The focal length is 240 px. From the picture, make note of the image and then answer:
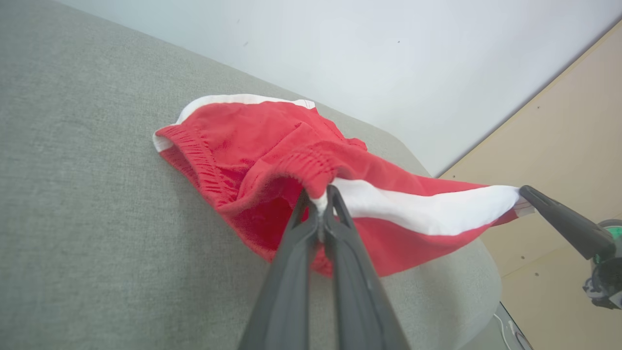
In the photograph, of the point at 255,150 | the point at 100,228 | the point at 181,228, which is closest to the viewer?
the point at 100,228

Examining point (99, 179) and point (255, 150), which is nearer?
point (99, 179)

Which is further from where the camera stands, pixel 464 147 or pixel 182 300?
pixel 464 147

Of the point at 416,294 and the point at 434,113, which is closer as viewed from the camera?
the point at 416,294

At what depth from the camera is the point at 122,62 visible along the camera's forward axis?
24.3 cm

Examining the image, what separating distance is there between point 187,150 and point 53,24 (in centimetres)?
22.4

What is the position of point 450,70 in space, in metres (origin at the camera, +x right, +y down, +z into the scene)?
(0.496, -0.376, 0.843)

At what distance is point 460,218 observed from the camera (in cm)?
20.4

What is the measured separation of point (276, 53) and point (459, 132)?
3.206ft

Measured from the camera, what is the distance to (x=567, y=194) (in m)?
0.855

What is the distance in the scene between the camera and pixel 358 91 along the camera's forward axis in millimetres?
763

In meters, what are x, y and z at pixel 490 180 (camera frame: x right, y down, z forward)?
(0.822, 0.024, 1.061)

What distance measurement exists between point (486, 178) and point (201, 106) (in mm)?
1260

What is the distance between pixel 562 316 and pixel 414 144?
875 mm

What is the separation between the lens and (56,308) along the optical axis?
10.6 centimetres

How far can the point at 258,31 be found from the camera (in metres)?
0.543

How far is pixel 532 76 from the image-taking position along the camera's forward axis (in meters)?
1.039

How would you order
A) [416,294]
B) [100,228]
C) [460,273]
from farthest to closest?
1. [460,273]
2. [416,294]
3. [100,228]

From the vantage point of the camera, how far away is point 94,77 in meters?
0.205

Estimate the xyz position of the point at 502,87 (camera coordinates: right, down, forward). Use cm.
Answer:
(82.6, -37.9, 100.4)

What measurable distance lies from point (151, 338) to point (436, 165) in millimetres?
1402

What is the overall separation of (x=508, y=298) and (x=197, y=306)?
129.4 centimetres

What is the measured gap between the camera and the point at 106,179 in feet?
0.511
